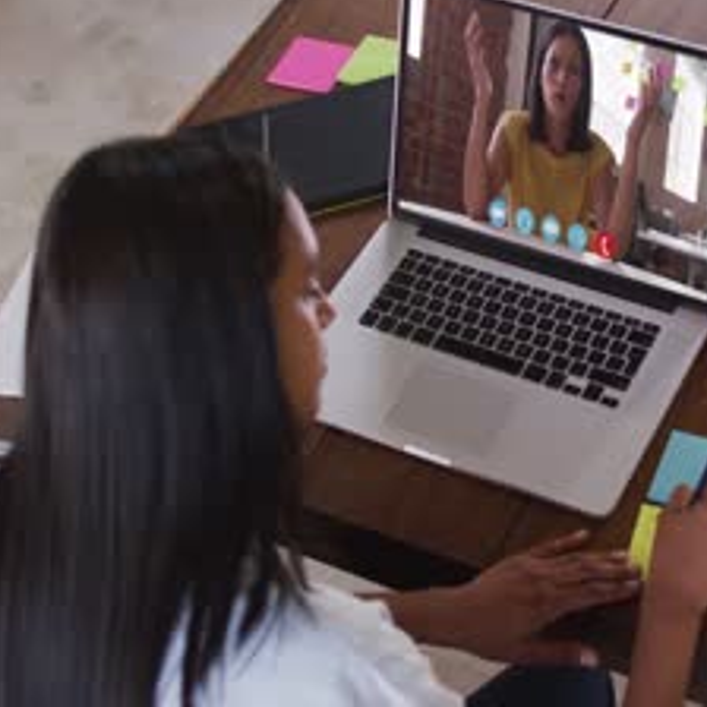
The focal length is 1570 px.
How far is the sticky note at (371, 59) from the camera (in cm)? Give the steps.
Edges: (339, 70), (396, 70)
True size ≈ 5.9 cm
Size in pixels = 396 - 339 = 57 px
Distance = focal length * true size / size in pixels = 1570 * 5.9 / 57 = 162.5 cm
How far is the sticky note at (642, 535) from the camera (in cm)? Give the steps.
Edges: (655, 504), (640, 575)
True size ≈ 5.7 cm
Size in pixels = sqrt((655 - 640)^2 + (575 - 504)^2) = 73 px
Distance = focal length * true size / size in pixels = 1570 * 5.7 / 73 = 122.6 cm
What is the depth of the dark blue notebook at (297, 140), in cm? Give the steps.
Edges: (191, 129), (394, 83)
True size ≈ 20.2 cm
Size in pixels = sqrt((394 - 191)^2 + (129 - 83)^2) = 208 px
Distance = focal length * true size / size in pixels = 1570 * 20.2 / 208 = 152.5 cm
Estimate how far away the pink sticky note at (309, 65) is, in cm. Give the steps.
Edges: (265, 80), (353, 47)
True size ≈ 9.6 cm
Size in pixels = sqrt((353 - 265)^2 + (80 - 47)^2) = 94 px
Distance = focal length * true size / size in pixels = 1570 * 9.6 / 94 = 160.3 cm
